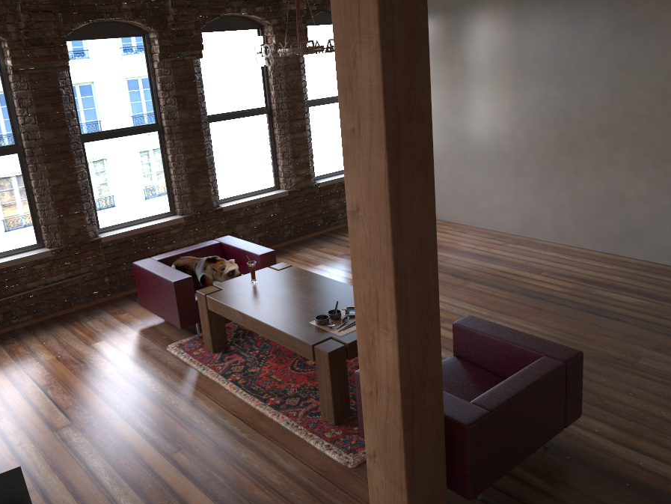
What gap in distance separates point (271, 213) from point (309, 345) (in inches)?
159

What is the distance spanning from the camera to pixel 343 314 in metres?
4.86

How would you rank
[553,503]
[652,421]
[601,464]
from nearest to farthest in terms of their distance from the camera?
1. [553,503]
2. [601,464]
3. [652,421]

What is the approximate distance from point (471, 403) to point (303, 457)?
1233 millimetres

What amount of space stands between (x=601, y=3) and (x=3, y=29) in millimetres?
5726

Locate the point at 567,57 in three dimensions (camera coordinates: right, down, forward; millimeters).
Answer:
(2481, -2080, 6994)

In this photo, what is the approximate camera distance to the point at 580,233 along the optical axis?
7.44 meters

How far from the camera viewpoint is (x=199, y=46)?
7.20m

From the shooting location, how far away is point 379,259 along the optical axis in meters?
2.96

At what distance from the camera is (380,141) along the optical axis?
9.06ft

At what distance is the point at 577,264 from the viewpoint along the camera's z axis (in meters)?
6.98

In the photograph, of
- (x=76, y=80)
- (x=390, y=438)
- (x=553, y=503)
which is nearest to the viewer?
(x=390, y=438)

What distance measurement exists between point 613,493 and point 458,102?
5.64 metres

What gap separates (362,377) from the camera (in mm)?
3299

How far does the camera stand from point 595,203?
23.6 ft

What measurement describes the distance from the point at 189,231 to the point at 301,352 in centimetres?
351

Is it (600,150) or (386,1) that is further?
(600,150)

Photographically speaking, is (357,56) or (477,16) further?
(477,16)

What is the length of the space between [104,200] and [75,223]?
1.49 feet

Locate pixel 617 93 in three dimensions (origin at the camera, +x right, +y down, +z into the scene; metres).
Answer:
(2.88, -1.61, 6.69)

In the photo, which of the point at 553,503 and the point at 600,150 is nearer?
the point at 553,503

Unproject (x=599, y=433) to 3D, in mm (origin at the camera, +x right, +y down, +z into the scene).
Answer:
(1647, 1132, 4149)

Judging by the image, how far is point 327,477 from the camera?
397cm
